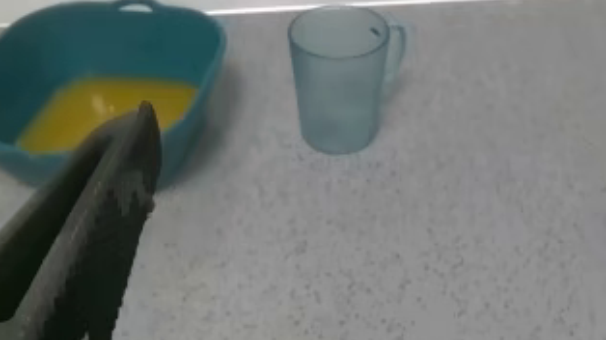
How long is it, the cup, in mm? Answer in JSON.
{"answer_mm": 129}
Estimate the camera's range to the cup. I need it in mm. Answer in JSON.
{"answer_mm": 506}
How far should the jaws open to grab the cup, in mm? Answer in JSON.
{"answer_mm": 80}
